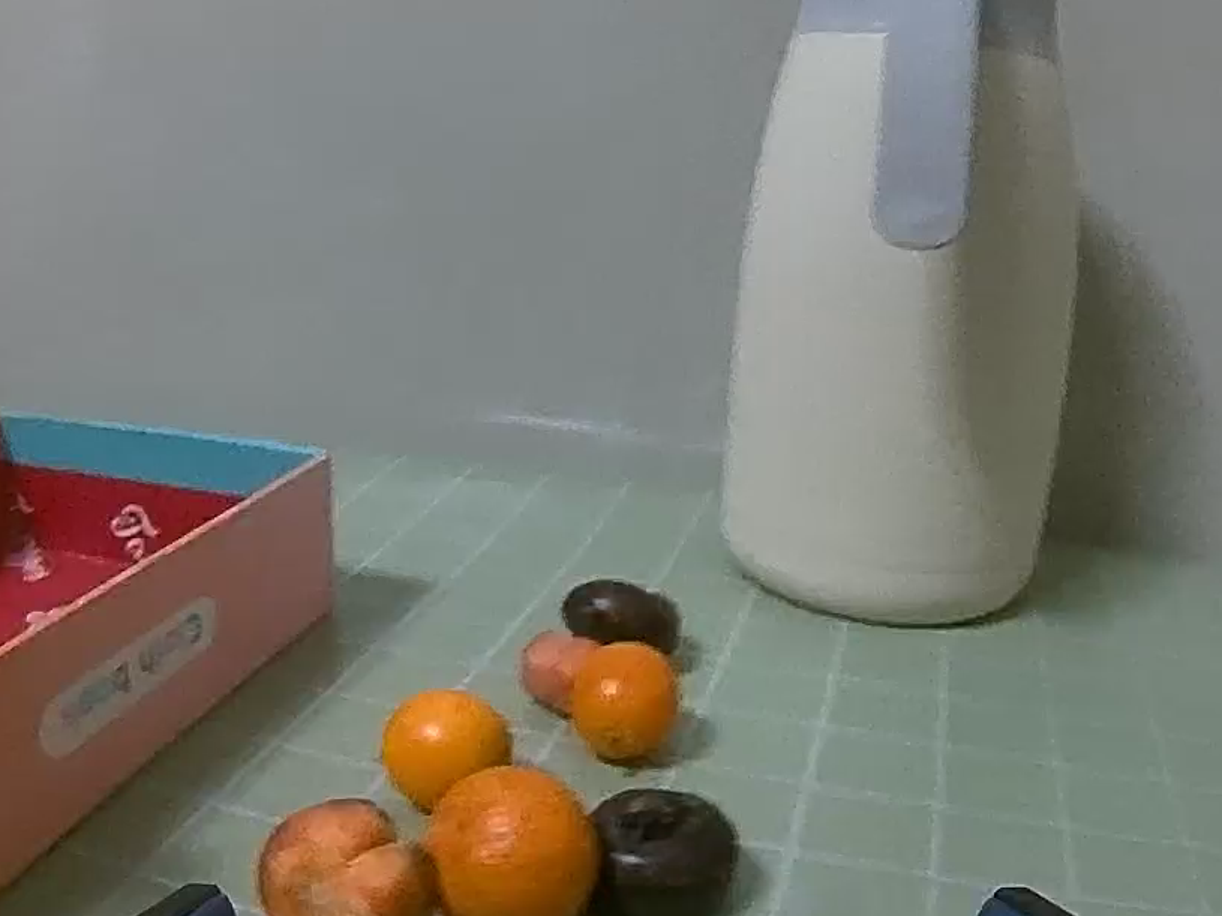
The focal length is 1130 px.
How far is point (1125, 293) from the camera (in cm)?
47.0
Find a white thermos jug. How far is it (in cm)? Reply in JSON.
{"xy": [897, 378], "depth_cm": 36.4}
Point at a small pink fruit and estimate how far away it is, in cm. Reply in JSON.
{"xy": [548, 663], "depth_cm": 32.9}
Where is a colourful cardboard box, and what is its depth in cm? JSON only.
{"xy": [105, 534], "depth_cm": 41.3}
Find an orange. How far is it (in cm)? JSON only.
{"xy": [515, 846], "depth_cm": 22.7}
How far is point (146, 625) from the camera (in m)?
0.284
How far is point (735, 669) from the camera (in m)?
0.371
